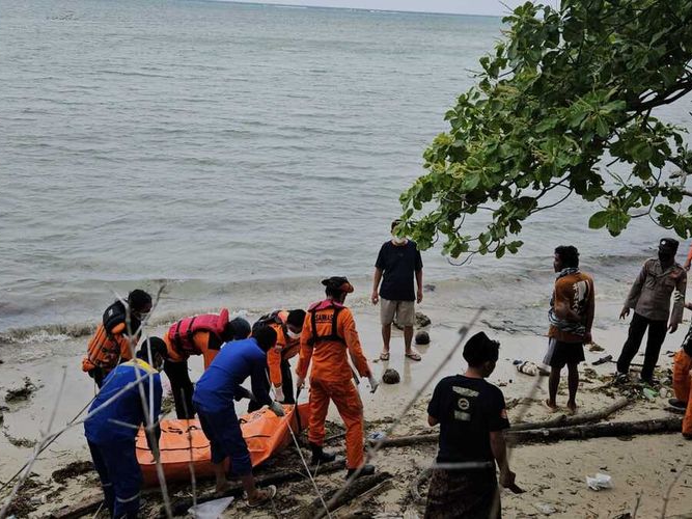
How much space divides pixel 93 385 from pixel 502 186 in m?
6.31

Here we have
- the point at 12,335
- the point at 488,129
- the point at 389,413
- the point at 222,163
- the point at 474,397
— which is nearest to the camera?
the point at 474,397

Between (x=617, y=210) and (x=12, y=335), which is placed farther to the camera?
(x=12, y=335)

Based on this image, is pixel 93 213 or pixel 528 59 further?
pixel 93 213

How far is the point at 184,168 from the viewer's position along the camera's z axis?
24747 mm

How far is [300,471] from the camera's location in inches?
272

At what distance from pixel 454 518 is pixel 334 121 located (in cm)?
3128

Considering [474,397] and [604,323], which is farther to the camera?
[604,323]

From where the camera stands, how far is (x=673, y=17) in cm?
533

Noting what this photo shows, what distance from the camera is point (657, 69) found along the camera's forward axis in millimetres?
5302

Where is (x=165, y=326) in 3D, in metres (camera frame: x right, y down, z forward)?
(-2.95, 1.09, 12.71)

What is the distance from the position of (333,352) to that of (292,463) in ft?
3.85

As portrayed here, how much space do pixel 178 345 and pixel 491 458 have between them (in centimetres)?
349

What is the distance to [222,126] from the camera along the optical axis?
32.8 m

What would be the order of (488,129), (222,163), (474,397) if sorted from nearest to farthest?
(474,397), (488,129), (222,163)

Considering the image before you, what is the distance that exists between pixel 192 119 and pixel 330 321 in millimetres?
28350

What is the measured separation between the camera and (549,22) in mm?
5387

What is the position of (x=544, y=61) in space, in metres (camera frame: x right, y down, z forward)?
(1.42, -1.42, 5.55)

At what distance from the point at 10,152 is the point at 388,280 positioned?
1927cm

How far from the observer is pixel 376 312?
1311 cm

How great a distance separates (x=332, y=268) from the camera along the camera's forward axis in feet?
54.3

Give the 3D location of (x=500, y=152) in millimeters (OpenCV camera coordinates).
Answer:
(1063, -738, 5322)

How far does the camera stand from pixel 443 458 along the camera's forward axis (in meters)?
5.06
